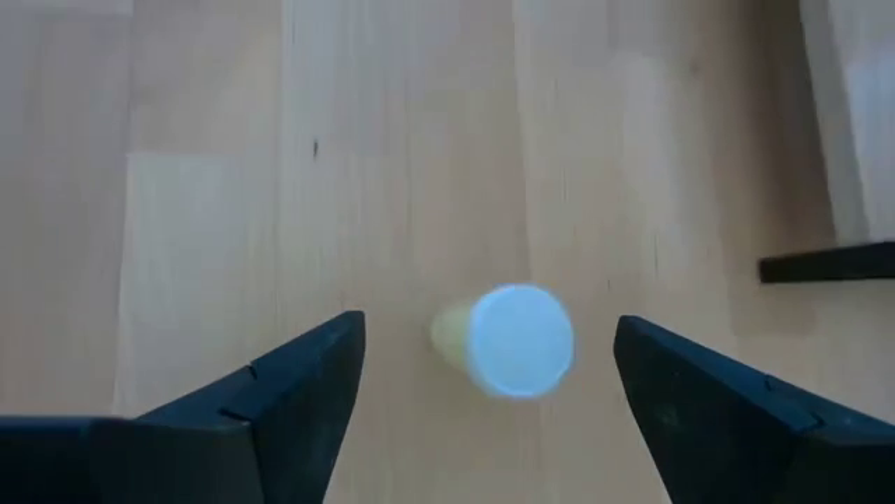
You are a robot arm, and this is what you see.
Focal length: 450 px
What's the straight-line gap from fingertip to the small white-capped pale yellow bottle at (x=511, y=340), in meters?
0.005 meters
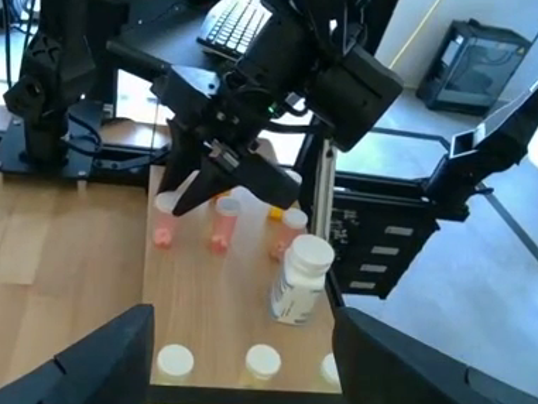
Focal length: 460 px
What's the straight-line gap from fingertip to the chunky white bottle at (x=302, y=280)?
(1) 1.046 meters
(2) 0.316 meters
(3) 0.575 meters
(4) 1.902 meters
2
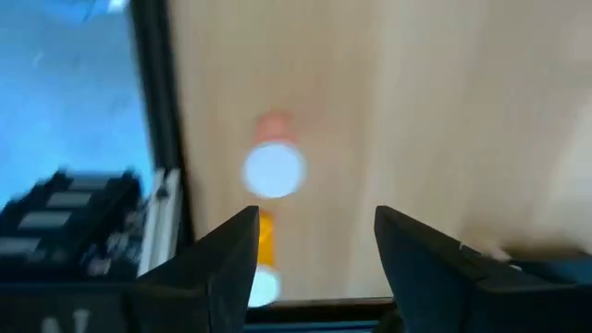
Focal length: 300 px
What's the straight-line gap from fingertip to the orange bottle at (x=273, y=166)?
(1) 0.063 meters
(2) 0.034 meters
2
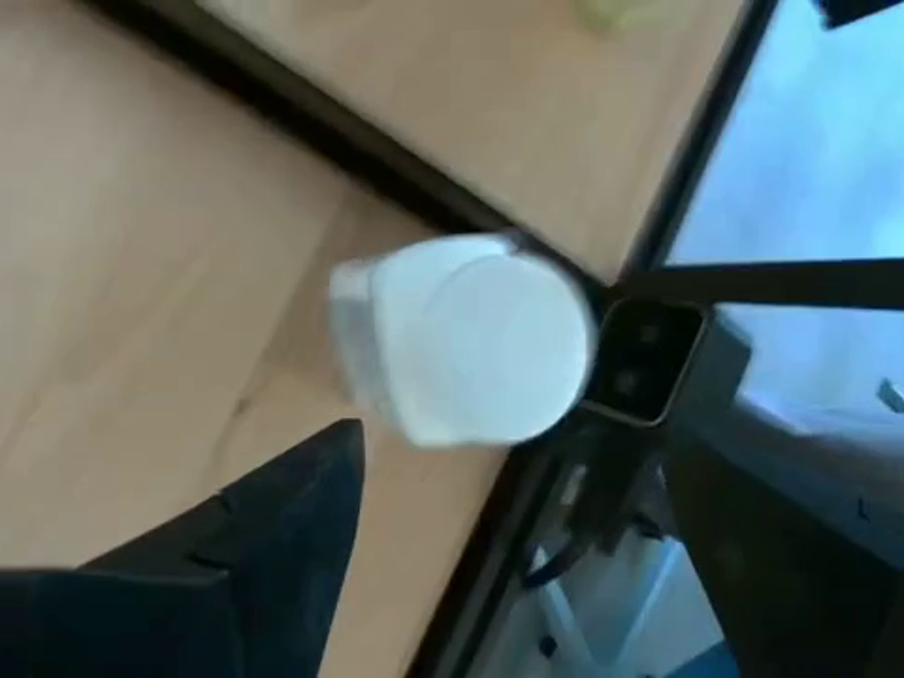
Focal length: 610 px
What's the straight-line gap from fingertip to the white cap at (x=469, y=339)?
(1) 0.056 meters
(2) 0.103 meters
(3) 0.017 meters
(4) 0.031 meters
4
